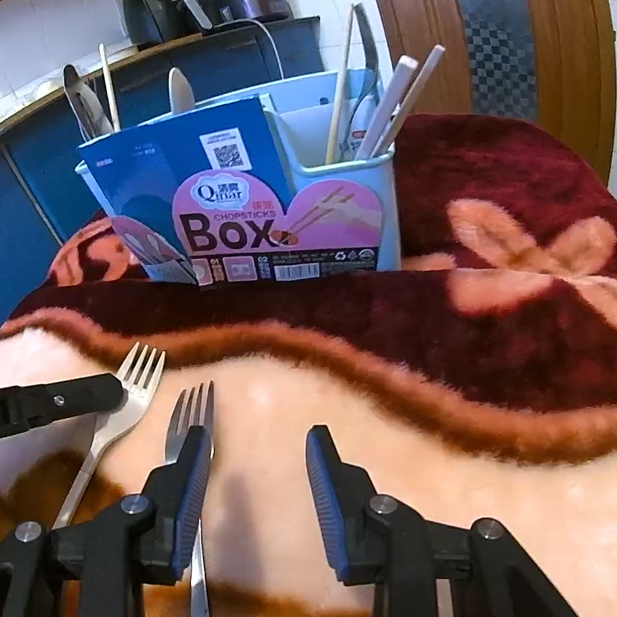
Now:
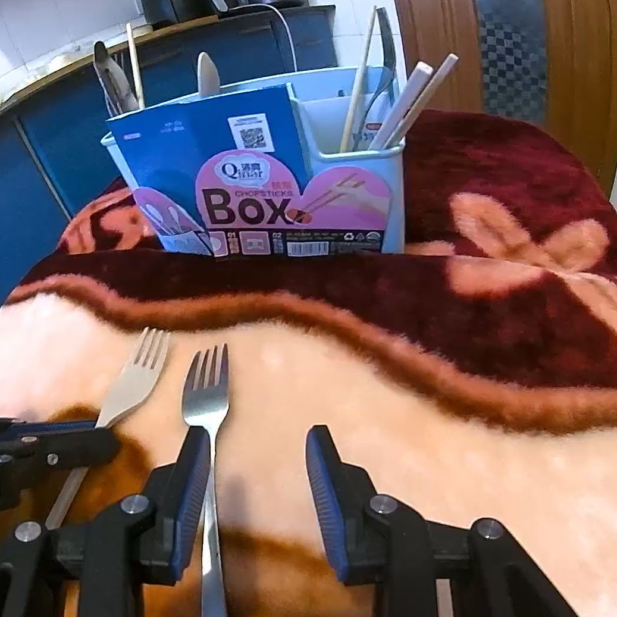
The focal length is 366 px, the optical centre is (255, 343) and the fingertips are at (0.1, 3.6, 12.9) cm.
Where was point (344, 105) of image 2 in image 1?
[326, 114]
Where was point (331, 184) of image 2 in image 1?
[317, 200]
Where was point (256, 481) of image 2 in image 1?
[245, 530]
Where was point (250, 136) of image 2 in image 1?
[225, 154]
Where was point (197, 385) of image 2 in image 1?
[181, 426]
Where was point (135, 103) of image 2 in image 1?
[109, 127]
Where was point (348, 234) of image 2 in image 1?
[339, 254]
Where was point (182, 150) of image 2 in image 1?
[156, 174]
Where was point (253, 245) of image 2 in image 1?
[239, 271]
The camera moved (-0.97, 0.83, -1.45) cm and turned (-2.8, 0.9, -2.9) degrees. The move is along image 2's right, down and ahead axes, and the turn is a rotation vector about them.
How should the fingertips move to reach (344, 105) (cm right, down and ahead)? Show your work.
Match in image 1: (326, 114)
Lens distortion: too large to triangulate
Depth ≈ 19.3 cm
Right of the camera ≈ 5.6 cm
Down from the camera ≈ -15.2 cm
Offset = (right, down, depth) - fingertips = (5.6, -15.2, 19.3) - (0.1, 3.6, 12.9) = (5.5, -18.8, 6.4) cm
Would closing now pinch that exact spot? no
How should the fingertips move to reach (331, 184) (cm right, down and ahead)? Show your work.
Match in image 1: (317, 200)
Lens distortion: too large to triangulate
Depth ≈ 18.4 cm
Right of the camera ≈ 4.2 cm
Down from the camera ≈ -8.7 cm
Offset = (right, down, depth) - fingertips = (4.2, -8.7, 18.4) - (0.1, 3.6, 12.9) = (4.1, -12.3, 5.5) cm
Would closing now pinch that exact spot? no
